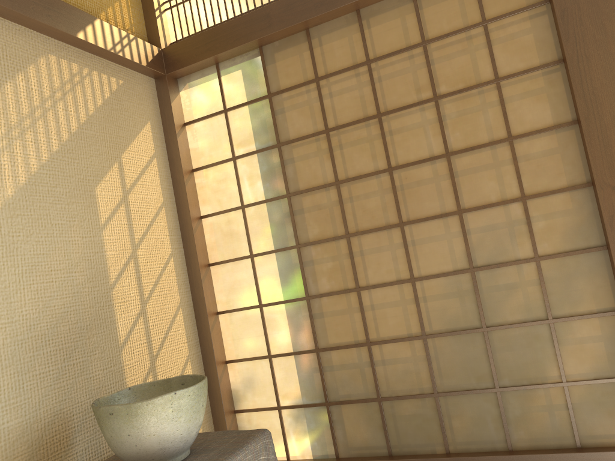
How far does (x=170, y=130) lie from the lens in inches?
107

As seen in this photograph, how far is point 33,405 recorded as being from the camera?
1.76 meters

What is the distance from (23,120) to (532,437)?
91.3 inches

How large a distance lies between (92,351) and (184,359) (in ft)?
1.83

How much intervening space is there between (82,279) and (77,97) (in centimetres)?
77

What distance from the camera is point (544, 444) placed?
2.13 meters

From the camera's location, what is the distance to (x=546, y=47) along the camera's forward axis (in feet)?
6.97

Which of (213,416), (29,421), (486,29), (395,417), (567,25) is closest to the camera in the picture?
(29,421)

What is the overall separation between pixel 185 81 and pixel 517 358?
2080 mm

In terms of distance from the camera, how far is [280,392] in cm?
258

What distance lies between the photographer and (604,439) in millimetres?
2048

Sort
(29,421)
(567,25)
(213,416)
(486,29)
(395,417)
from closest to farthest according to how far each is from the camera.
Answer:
(29,421)
(567,25)
(486,29)
(395,417)
(213,416)

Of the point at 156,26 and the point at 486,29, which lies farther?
the point at 156,26

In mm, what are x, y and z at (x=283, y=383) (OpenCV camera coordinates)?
(-115, 742, 2577)

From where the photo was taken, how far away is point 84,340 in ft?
6.59

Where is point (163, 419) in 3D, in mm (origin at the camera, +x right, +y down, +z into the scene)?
(-418, 551, 1548)

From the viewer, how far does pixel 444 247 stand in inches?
89.8

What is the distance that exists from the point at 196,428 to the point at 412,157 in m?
1.41

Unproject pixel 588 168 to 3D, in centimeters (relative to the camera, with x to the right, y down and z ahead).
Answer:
(109, -24, 207)

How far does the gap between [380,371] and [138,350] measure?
1.06m

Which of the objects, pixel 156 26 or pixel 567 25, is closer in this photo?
pixel 567 25

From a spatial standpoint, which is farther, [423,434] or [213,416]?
[213,416]

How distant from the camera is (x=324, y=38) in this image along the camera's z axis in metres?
2.49
